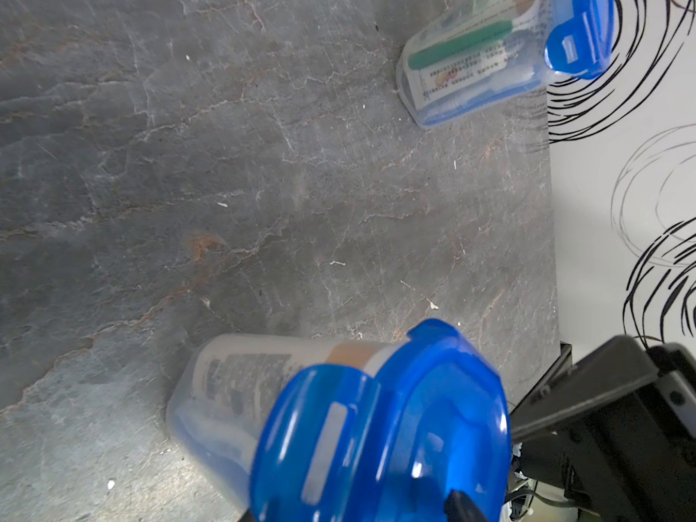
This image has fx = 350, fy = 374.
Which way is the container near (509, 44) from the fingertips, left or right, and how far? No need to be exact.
The sideways correction needed to align the end effector with the container near (509, 44) is 11 cm to the right.

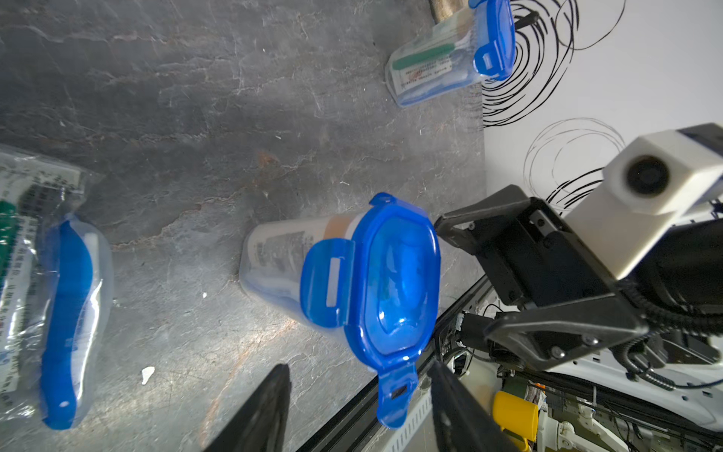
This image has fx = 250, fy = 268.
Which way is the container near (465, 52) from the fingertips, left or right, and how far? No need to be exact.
The sideways correction needed to align the end effector with the container near (465, 52) is 12 cm to the right.

